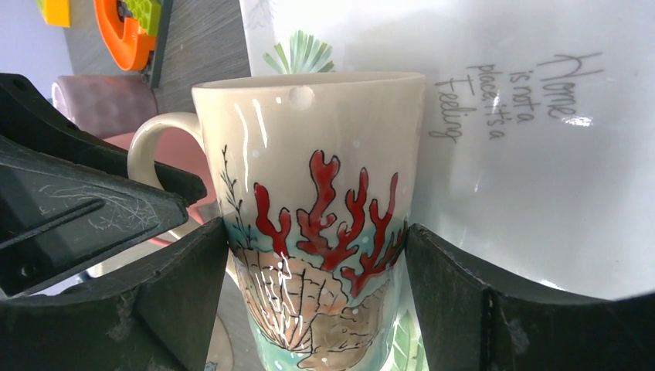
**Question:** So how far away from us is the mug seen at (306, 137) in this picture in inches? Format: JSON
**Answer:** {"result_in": 4.0}

